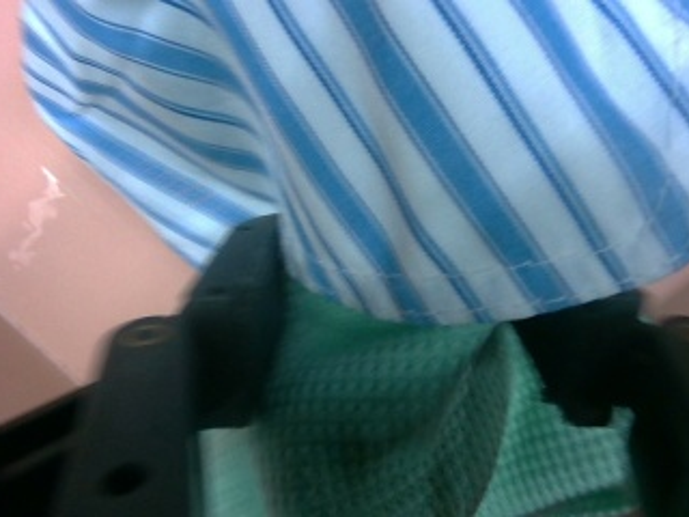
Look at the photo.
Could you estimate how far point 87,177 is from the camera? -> 4.7 inches
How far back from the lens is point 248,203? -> 3.8 inches
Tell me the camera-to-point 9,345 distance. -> 5.3 inches
